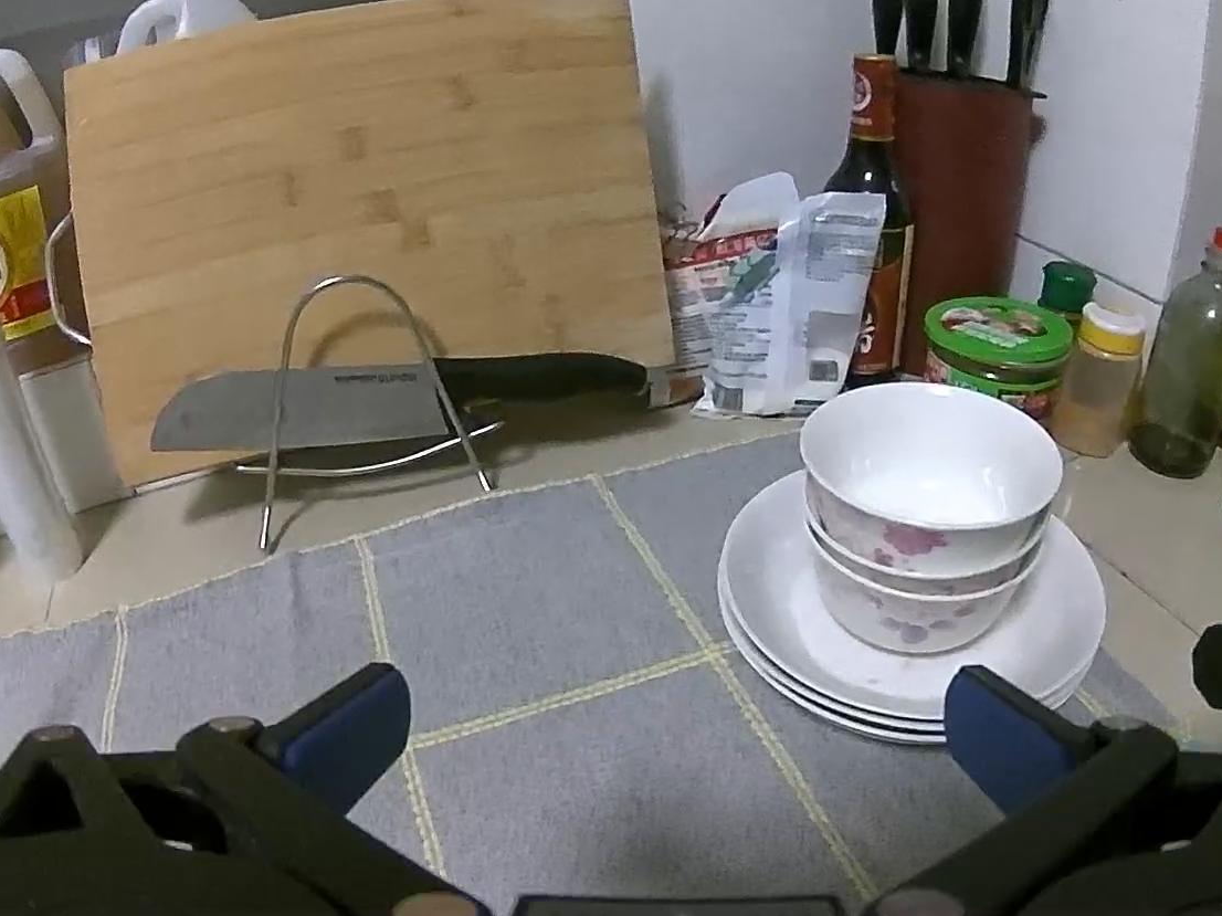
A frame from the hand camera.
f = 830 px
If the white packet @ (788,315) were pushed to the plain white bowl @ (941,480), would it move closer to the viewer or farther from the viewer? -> closer
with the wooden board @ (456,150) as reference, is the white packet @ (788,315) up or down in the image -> down
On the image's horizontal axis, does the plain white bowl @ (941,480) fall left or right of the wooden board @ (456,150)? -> right
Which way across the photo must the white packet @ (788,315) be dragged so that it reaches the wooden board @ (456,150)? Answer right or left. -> left
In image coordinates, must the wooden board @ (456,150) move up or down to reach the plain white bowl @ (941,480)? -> down
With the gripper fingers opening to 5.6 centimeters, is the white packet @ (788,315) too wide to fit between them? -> yes
